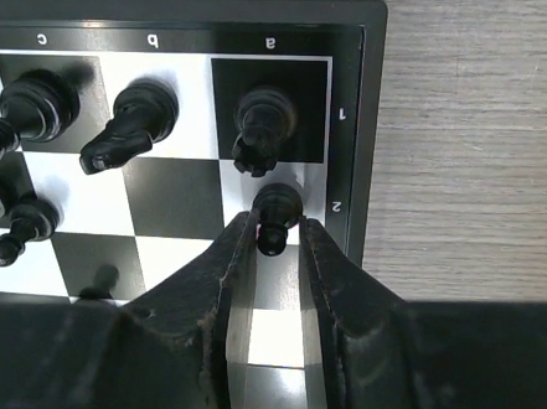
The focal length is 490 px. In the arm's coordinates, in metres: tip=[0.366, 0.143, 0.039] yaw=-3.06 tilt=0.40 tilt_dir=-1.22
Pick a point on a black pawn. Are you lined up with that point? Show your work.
Black pawn: at (278, 205)
Where the gripper would land: (275, 227)
Offset right in the picture ≈ 0.001 m
Offset up in the picture ≈ 0.007 m
Picture right, in the arm's axes = (cos(yaw), sin(yaw)) = (cos(-3.06), sin(-3.06)) = (-0.997, -0.082)
Picture up, in the arm's axes = (-sin(yaw), cos(yaw)) = (0.082, -0.997)
Move = offset right × picture right + offset up × picture up = 0.001 × (-0.997, -0.082) + 0.007 × (0.082, -0.997) = (0.000, -0.007) m
Goal = tip + move = (0.366, 0.143) + (0.000, -0.007) = (0.366, 0.136) m
Length of the move = √(0.000² + (-0.007)²) = 0.007 m
Lined up (within 0.02 m)? 0.007 < 0.02, so yes
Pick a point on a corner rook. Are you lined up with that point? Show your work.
Corner rook: at (266, 114)
Where the gripper would land: (275, 227)
Offset right in the picture ≈ -0.002 m
Offset up in the picture ≈ 0.038 m
Picture right, in the arm's axes = (cos(yaw), sin(yaw)) = (cos(-3.06), sin(-3.06)) = (-0.997, -0.082)
Picture up, in the arm's axes = (-sin(yaw), cos(yaw)) = (0.082, -0.997)
Move = offset right × picture right + offset up × picture up = -0.002 × (-0.997, -0.082) + 0.038 × (0.082, -0.997) = (0.005, -0.038) m
Goal = tip + move = (0.366, 0.143) + (0.005, -0.038) = (0.371, 0.105) m
Length of the move = √(0.005² + (-0.038)²) = 0.038 m
Lined up (within 0.02 m)? 0.038 ≥ 0.02, so no
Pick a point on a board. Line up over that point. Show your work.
Board: at (372, 120)
Where the gripper would land: (275, 227)
Offset right in the picture ≈ 0.027 m
Offset up in the picture ≈ 0.033 m
Picture right, in the arm's axes = (cos(yaw), sin(yaw)) = (cos(-3.06), sin(-3.06)) = (-0.997, -0.082)
Picture up, in the arm's axes = (-sin(yaw), cos(yaw)) = (0.082, -0.997)
Move = offset right × picture right + offset up × picture up = 0.027 × (-0.997, -0.082) + 0.033 × (0.082, -0.997) = (-0.024, -0.035) m
Goal = tip + move = (0.366, 0.143) + (-0.024, -0.035) = (0.342, 0.108) m
Length of the move = √((-0.024)² + (-0.035)²) = 0.042 m
Lined up before the move (within 0.02 m)? 0.042 ≥ 0.02, so no
